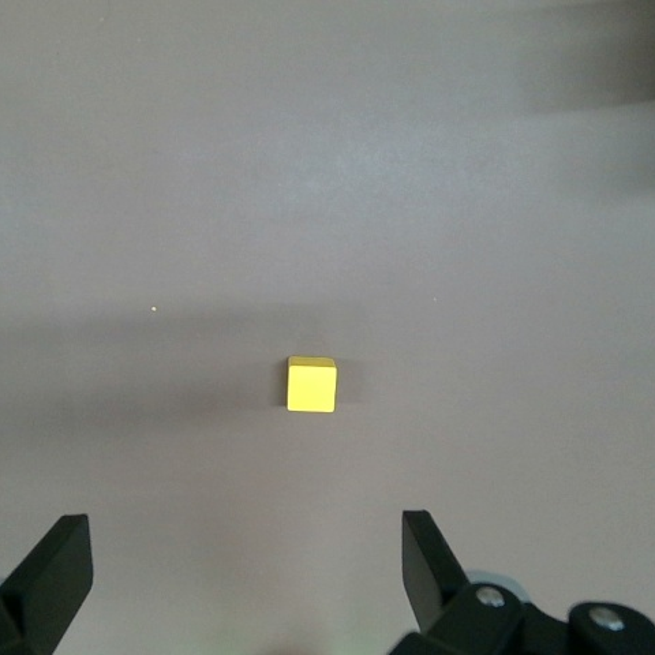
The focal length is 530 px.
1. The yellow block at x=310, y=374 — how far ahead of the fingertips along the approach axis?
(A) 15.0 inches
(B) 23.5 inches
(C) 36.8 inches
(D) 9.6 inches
A
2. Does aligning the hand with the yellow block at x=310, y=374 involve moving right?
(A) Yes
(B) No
A
